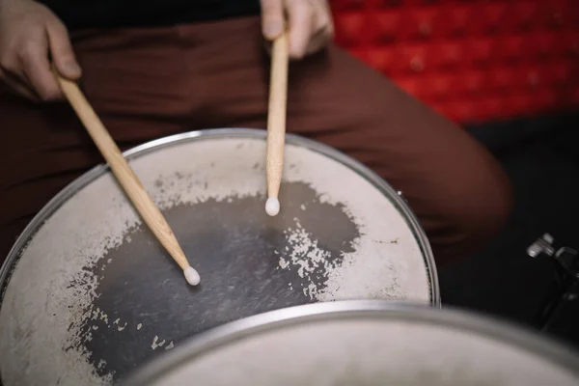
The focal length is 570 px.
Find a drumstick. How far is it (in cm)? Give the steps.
Location: (127, 178)
Opposite edges: (58, 75), (197, 284)
Span in the image = √((197 - 58)² + (284 - 75)²) = 251 px
Real span ≈ 21.0 cm
Depth = focal length · real span / span in the image = 570 · 21.0 / 251 = 47.7 cm
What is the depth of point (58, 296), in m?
0.438
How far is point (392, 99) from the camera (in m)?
0.631
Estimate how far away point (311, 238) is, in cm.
46.8
